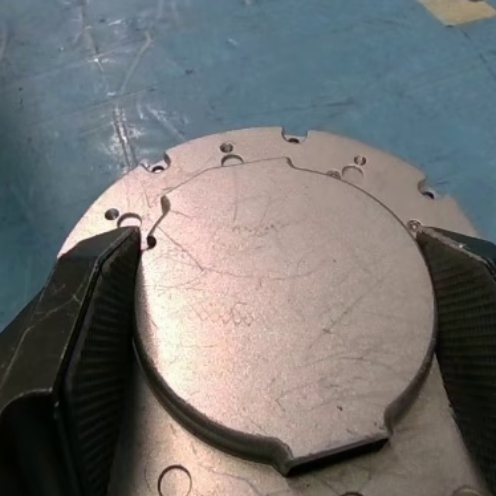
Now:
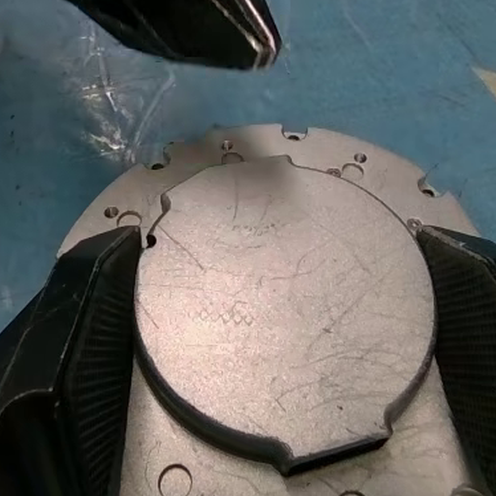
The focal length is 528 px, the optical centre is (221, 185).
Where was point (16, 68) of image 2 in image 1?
[19, 52]
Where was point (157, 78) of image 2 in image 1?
[137, 42]
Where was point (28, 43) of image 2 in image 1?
[27, 31]
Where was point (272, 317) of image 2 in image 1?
moved
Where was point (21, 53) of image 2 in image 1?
[22, 40]
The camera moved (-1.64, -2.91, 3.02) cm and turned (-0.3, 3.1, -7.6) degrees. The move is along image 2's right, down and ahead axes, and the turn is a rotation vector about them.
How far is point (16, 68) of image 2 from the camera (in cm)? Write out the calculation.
Same point in image 1: (19, 52)
Lens distortion: small
Without the rotation = (19, 52) rotated by (0.3, -3.1, 7.6) degrees = (6, 18)
Shift in y = 18 − 68 = -50 px
Pixels from centre = 18 − 185 = -167 px
Depth = (focal length × move down − pixels from centre × move ahead) ÷ shift = (528 × (-2.91) − (-167) × 3.02) ÷ (-50) = (-1536.48 − (-504.34)) ÷ (-50) = -1032.14 ÷ (-50) = 20.6 cm
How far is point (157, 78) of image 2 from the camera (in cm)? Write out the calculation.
Same point in image 1: (137, 42)
Lens distortion: small
Without the rotation = (137, 42) rotated by (0.3, -3.1, 7.6) degrees = (128, 26)
Shift in y = 26 − 78 = -52 px
Pixels from centre = 26 − 185 = -159 px
Depth = (focal length × move down − pixels from centre × move ahead) ÷ shift = (528 × (-2.91) − (-159) × 3.02) ÷ (-52) = (-1536.48 − (-480.18)) ÷ (-52) = -1056.3 ÷ (-52) = 20.3 cm
